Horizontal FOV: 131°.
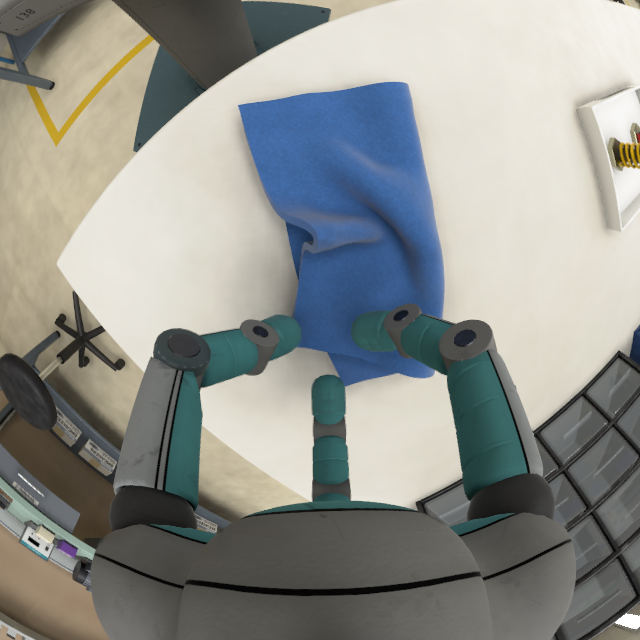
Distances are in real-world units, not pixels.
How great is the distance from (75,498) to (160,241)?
6.735ft

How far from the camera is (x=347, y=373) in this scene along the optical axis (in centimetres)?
20.8

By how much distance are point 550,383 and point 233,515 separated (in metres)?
2.37

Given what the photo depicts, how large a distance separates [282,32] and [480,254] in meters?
0.78

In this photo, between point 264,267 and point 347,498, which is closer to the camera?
point 347,498

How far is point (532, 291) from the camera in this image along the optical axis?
198 mm

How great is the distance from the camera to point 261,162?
0.442 feet

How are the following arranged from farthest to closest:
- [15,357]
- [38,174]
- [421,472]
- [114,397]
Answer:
[114,397]
[38,174]
[15,357]
[421,472]

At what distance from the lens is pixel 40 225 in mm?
809

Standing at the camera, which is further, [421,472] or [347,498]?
[421,472]

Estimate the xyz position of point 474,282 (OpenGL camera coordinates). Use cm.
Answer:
(11.8, 2.9, -19.0)

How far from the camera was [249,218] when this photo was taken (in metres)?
0.16

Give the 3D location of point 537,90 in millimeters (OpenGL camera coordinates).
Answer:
(178, 188, -122)

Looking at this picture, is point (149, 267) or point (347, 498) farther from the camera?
point (149, 267)

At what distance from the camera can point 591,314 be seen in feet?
0.71

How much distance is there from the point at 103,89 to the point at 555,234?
4.857 ft

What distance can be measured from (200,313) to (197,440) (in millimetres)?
130

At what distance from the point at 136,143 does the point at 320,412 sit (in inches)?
32.45

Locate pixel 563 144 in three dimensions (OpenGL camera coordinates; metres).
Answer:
(0.211, 0.152, -0.141)

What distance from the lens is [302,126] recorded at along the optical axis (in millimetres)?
131

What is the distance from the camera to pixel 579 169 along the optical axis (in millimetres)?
150

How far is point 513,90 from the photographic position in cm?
12.5

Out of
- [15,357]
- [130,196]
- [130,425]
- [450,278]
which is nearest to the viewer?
[130,425]
